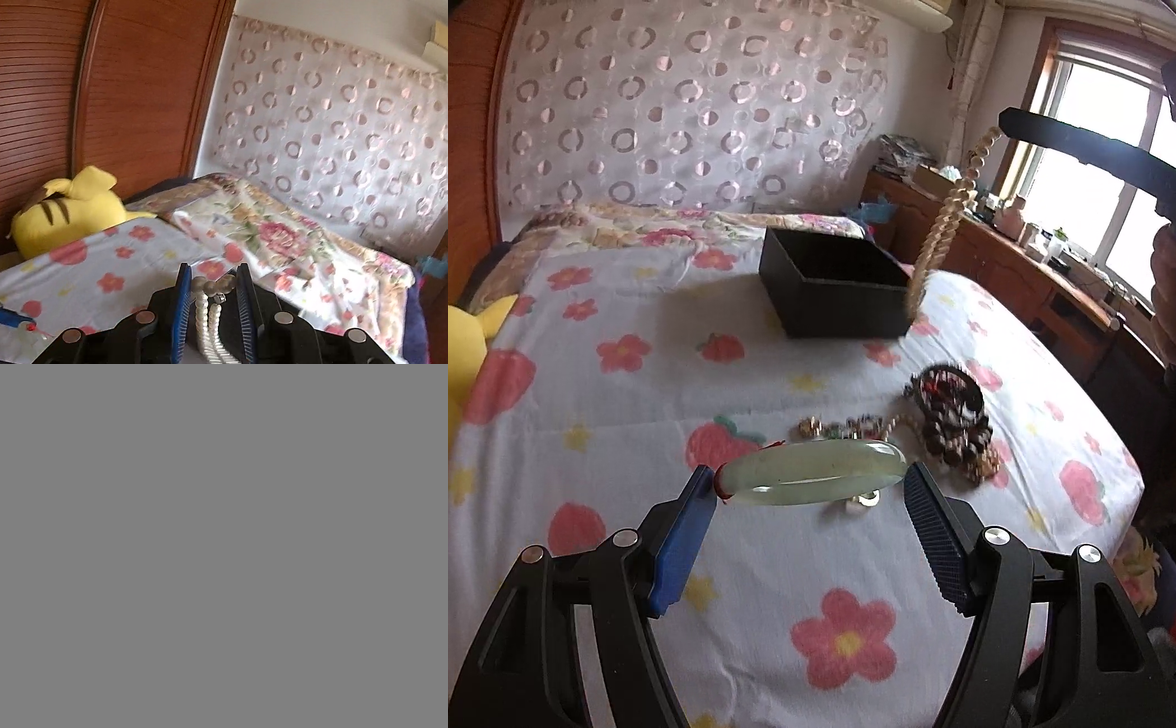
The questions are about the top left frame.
Question: Does the spot at <117, 280> or the spot at <291, 219> sit farther from the camera? Reply in plain English.
Answer: That would be the spot at <291, 219>.

Question: So how far away from us is the spot at <40, 212> in this picture? In centimeters, please. Reply in plain English.
Answer: Roughly 53.5 cm from the viewpoint.

Question: Measure how far the spot at <243, 218> and the spot at <374, 271> are from each other. In centimeters, please. Reply in plain English.
Answer: I get 75.1 cm.

Question: Check which of the spot at <391, 164> and the spot at <243, 218> is farther from the camera. Reply in plain English.
Answer: The spot at <391, 164> is farther.

Question: Which is nearer in depth, the spot at <271, 127> or the spot at <374, 271>? Reply in plain English.
Answer: The spot at <374, 271> is closer to the camera.

